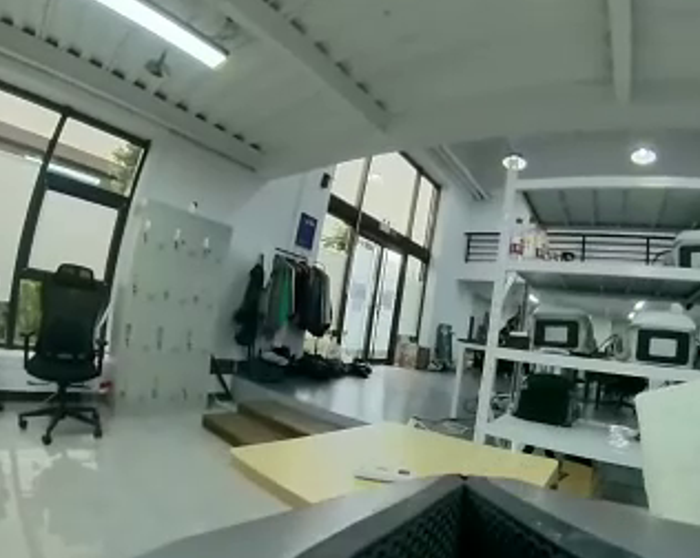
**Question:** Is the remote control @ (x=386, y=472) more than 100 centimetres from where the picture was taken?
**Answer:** no

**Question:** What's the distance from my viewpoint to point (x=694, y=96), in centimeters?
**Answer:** around 123 centimetres

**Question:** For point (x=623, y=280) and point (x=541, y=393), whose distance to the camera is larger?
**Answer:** point (x=541, y=393)

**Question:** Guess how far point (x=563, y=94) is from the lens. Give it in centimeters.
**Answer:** around 184 centimetres

